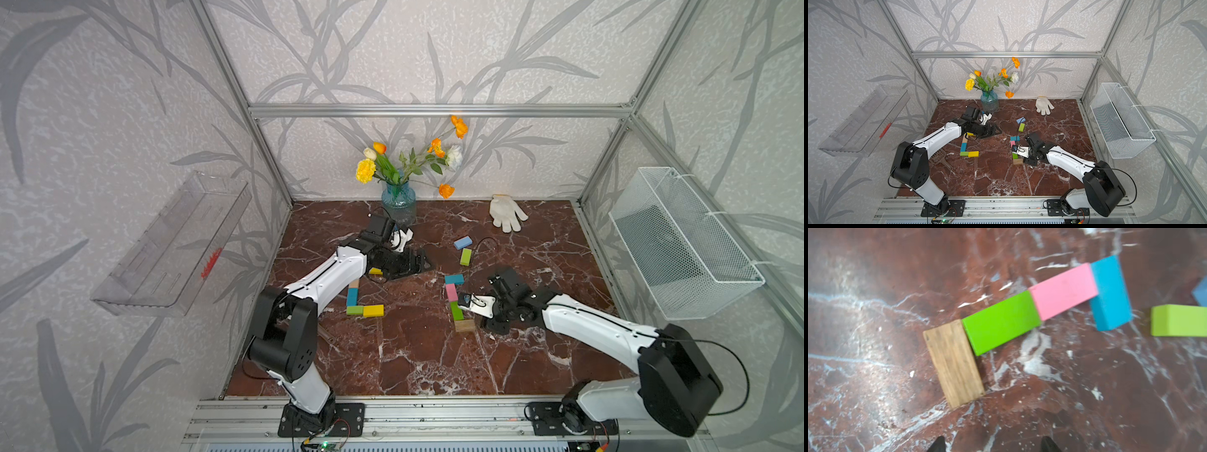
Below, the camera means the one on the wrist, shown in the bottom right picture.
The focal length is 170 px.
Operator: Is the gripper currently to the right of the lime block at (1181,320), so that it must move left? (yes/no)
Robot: no
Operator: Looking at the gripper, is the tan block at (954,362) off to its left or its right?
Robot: left
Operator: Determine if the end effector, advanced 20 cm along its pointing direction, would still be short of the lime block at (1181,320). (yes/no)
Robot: no
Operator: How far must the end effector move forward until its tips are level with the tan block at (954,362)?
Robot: roughly 46 mm
